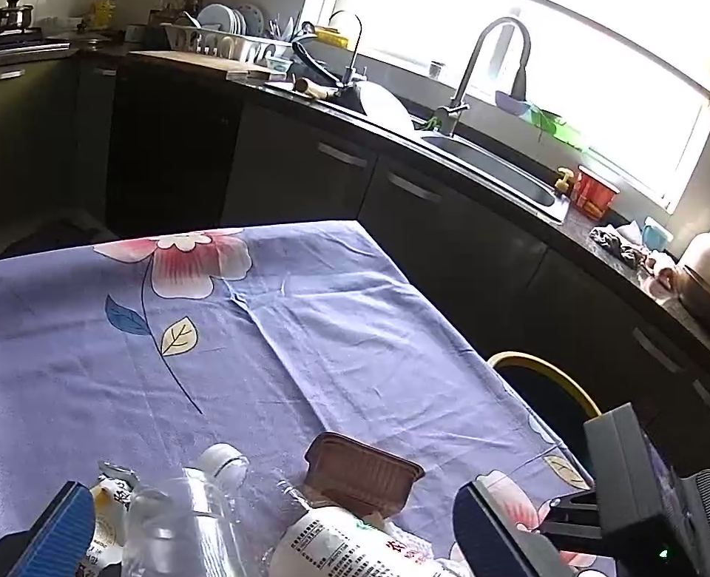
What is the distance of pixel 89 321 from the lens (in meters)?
0.33

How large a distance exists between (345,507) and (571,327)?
2.514 feet

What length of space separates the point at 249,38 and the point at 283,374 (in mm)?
1312

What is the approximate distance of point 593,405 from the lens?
59.1 cm

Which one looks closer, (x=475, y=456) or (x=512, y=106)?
(x=475, y=456)

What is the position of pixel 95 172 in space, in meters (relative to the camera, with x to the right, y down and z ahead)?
(-0.956, -0.481, 1.502)

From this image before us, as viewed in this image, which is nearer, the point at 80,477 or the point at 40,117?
the point at 80,477

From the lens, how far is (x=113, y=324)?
1.123ft

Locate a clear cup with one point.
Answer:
(195, 575)

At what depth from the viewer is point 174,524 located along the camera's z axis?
6.63 inches

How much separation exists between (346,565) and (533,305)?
2.663 feet

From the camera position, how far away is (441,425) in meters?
0.38

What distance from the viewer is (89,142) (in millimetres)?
1455

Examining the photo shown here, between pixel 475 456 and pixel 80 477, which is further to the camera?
pixel 475 456

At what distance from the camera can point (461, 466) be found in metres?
0.35

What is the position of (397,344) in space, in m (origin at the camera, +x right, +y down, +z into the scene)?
(0.043, 0.055, 0.455)

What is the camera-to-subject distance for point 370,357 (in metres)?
0.42

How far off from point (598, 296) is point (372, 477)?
0.74 meters
